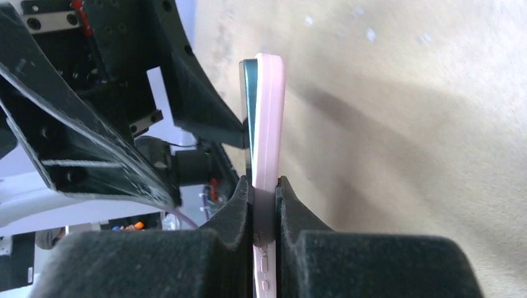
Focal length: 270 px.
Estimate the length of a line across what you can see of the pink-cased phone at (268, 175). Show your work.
Real size ≈ 1.1 cm
Opposite edges: (253, 175), (277, 176)
Size in the image = √((277 - 253)² + (176 - 175)²) = 24 px
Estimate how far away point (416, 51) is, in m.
0.14
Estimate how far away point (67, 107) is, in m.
0.13
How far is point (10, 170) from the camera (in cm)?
59.0
